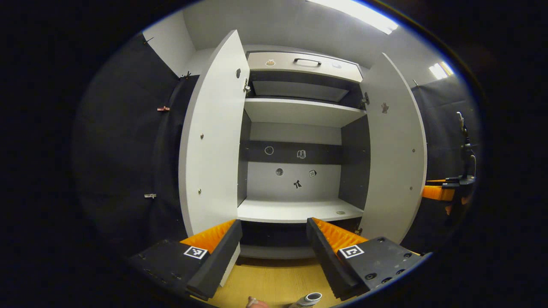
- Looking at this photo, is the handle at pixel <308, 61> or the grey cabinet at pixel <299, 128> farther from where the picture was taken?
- The grey cabinet.
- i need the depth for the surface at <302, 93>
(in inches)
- 26.7 inches.
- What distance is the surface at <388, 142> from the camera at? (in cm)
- 33.0 centimeters.
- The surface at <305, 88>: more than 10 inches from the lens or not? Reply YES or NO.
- YES.
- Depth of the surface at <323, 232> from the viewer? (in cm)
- 10.6 centimeters.
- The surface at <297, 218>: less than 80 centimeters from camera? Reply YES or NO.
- YES.
